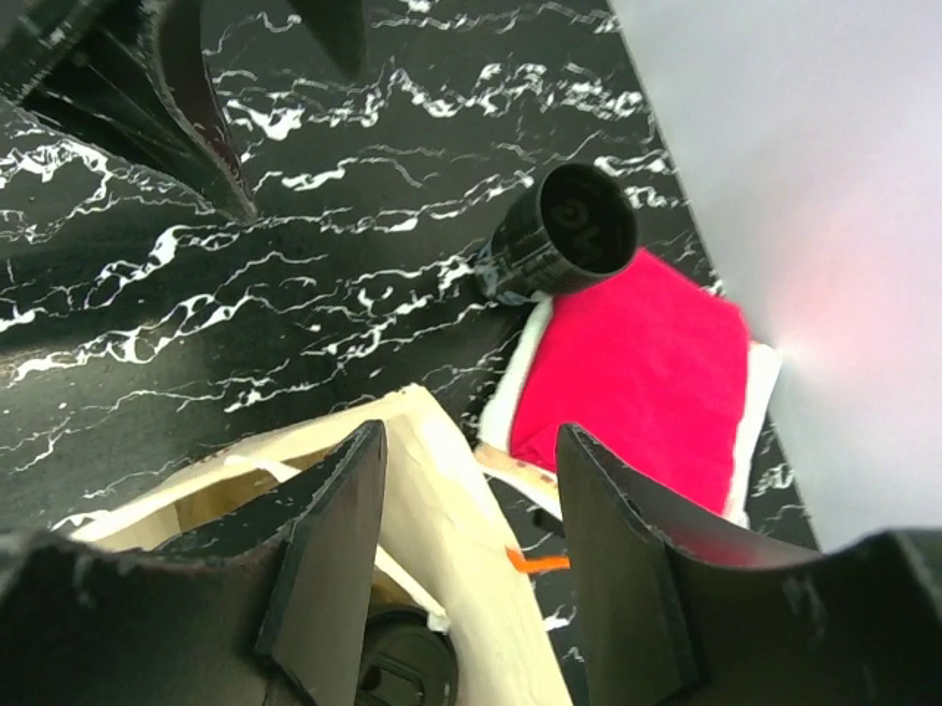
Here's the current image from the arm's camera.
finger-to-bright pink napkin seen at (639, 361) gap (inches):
15.2
